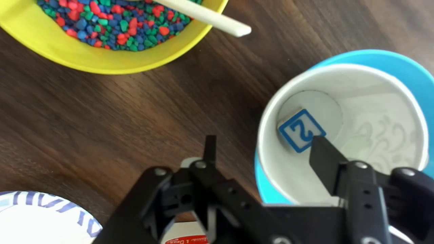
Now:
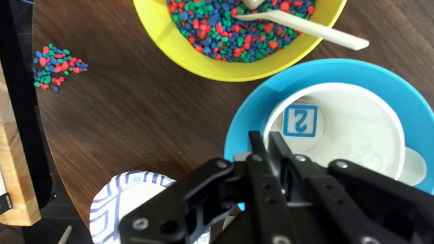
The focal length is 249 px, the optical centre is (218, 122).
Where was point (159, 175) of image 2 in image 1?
[36, 194]
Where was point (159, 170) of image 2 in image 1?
[41, 186]
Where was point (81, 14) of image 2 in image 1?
out of view
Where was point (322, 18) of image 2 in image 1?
[212, 2]
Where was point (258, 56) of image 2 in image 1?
[147, 44]
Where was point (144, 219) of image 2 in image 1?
on the gripper
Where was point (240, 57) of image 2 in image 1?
[126, 44]
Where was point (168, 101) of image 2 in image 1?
[44, 100]
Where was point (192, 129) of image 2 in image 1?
[80, 132]
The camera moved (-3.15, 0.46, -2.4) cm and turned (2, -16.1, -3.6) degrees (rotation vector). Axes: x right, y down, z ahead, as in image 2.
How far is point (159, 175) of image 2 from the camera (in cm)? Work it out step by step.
Match in image 1: (36, 194)
Lens distortion: small
With the camera's turn undone = (36, 194) rotated by (-2, 16.1, 3.6) degrees = (122, 184)
Disparity in x = 122 − 159 = -37 px
Pixels from centre = 122 − 218 = -96 px
Depth = (focal length × move right − pixels from centre × move ahead) ÷ disparity = (249 × (-3.15) − (-96) × (-2.4)) ÷ (-37) = (-784.35 − 230.4) ÷ (-37) = -1014.75 ÷ (-37) = 27.4 cm
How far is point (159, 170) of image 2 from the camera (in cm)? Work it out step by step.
Match in image 1: (41, 186)
Lens distortion: small
With the camera's turn undone = (41, 186) rotated by (-2, 16.1, 3.6) degrees = (127, 178)
Disparity in x = 127 − 159 = -32 px
Pixels from centre = 127 − 218 = -91 px
Depth = (focal length × move right − pixels from centre × move ahead) ÷ disparity = (249 × (-3.15) − (-91) × (-2.4)) ÷ (-32) = (-784.35 − 218.4) ÷ (-32) = -1002.75 ÷ (-32) = 31.3 cm
